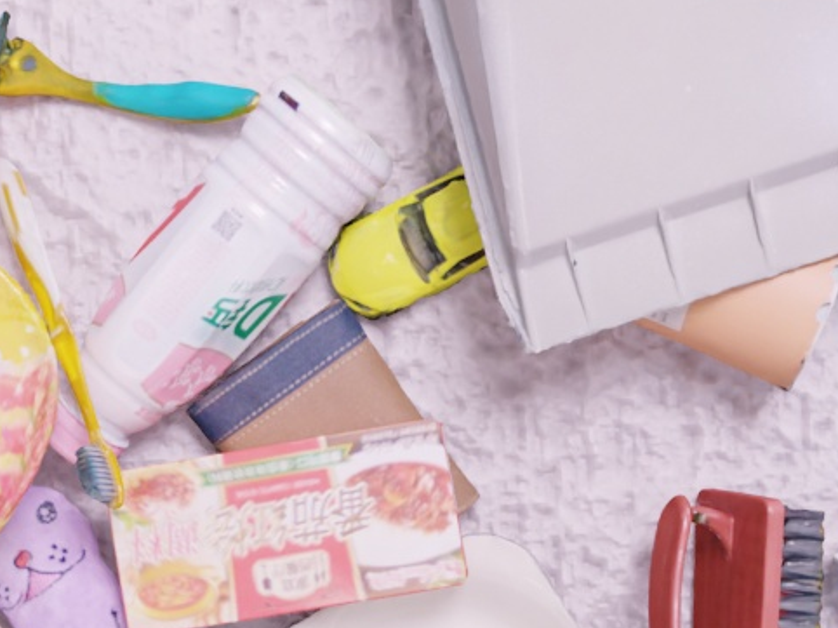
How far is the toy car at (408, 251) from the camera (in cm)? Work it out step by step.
Opposite edges: (332, 287), (475, 216)
Real span ≈ 7.3 cm
Apparent span = sqrt((475 - 332)^2 + (287 - 216)^2) = 160 px
Focal length ≈ 1600 px
Distance = focal length * real span / apparent span = 1600 * 7.3 / 160 = 73.0 cm
